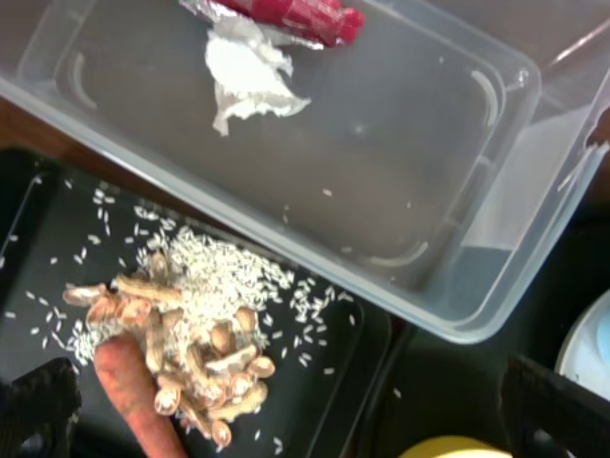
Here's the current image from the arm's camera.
Estimate the camera's range to the spot at pixel x=437, y=26.
The camera is 299 mm from the spot at pixel x=437, y=26.
So is the spot at pixel x=4, y=219 further from the camera than 200 mm, would you say?
yes
Tell me by how much the spot at pixel x=449, y=294 is farther from the camera than the spot at pixel x=347, y=282.
The spot at pixel x=449, y=294 is farther by 52 mm.
Taking depth into account, what's the distance between the spot at pixel x=347, y=282 and the spot at pixel x=449, y=294?
Close to 82 mm.
If I drew a straight line from the spot at pixel x=176, y=52 to the spot at pixel x=104, y=251, how long would it be?
roughly 148 mm
How far does the spot at pixel x=4, y=219 sit from the spot at pixel x=437, y=26?
Approximately 326 mm.
How far is the spot at pixel x=104, y=251 from where the picture was taken?
Depth: 295 mm.
